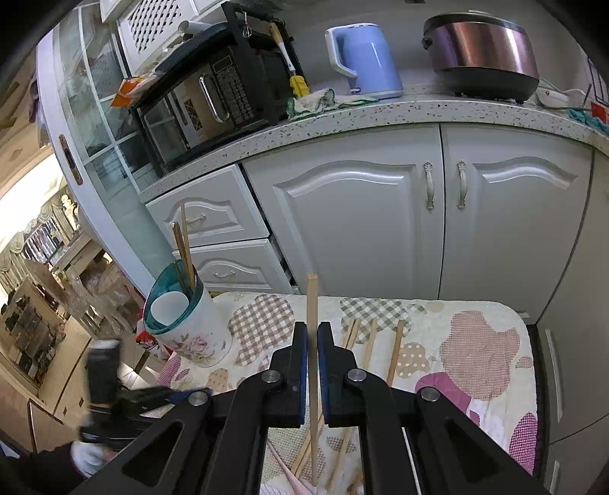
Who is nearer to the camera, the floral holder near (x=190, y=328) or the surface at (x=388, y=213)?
The floral holder near (x=190, y=328)
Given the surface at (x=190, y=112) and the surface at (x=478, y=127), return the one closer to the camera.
The surface at (x=478, y=127)
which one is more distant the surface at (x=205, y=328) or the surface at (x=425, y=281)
The surface at (x=425, y=281)
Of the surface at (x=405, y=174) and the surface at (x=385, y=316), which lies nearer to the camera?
The surface at (x=385, y=316)
